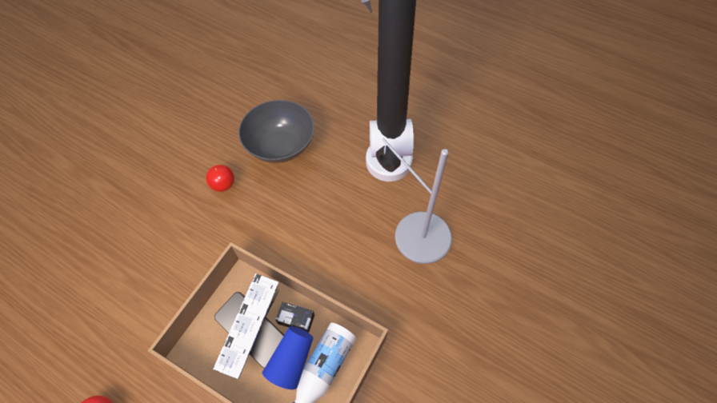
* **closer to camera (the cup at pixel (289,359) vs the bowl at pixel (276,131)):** cup
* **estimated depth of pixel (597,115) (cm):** 126.4
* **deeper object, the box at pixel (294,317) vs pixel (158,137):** pixel (158,137)
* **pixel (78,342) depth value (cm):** 97.9
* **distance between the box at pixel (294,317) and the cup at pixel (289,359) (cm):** 12.2
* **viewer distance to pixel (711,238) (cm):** 108.2
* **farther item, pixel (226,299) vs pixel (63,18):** pixel (63,18)
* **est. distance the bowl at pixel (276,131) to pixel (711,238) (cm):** 107.5
